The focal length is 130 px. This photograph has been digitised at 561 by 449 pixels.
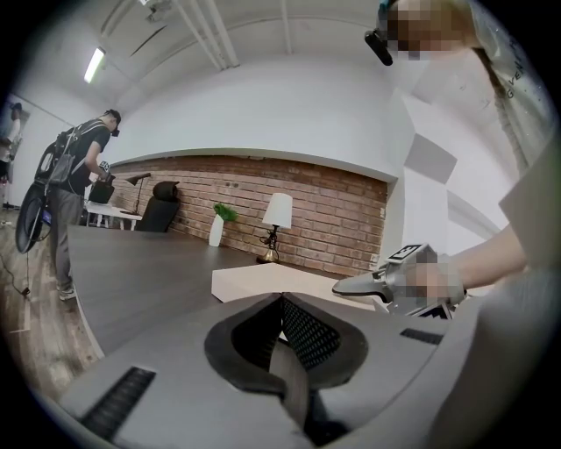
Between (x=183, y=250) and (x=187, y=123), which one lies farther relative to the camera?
(x=187, y=123)

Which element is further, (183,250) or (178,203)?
(178,203)

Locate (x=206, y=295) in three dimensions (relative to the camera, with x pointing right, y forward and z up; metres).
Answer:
(-0.184, 0.273, -0.171)

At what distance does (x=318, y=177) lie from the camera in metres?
0.88

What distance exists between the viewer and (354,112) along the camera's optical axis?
29.29 inches

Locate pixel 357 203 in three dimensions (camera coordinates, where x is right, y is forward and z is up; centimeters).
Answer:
(50.7, 82.4, 14.1)

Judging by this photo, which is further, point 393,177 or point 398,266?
point 393,177

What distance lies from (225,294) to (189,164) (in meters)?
1.32

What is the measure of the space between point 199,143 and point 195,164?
0.22 m

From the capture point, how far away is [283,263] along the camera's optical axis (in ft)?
2.65

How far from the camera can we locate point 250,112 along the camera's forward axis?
0.85 metres

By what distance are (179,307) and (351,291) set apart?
1.073 feet

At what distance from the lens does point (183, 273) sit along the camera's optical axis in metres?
0.34

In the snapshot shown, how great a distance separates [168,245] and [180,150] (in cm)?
93.0

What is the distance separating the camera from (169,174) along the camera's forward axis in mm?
1080

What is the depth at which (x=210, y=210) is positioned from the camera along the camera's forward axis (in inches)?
37.72

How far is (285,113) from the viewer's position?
0.81 meters

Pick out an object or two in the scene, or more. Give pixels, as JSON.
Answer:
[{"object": "board", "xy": [262, 279]}]
